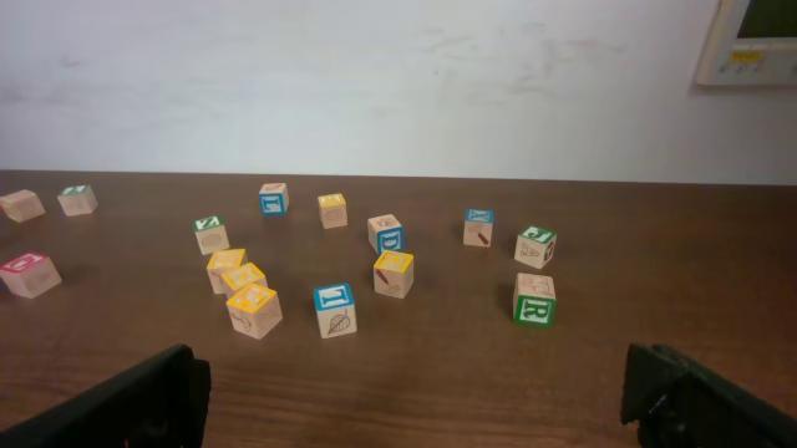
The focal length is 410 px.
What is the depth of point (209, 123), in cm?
62.1
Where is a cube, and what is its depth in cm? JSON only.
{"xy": [333, 296], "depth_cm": 33.4}
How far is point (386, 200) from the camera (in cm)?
55.7
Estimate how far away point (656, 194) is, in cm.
56.1
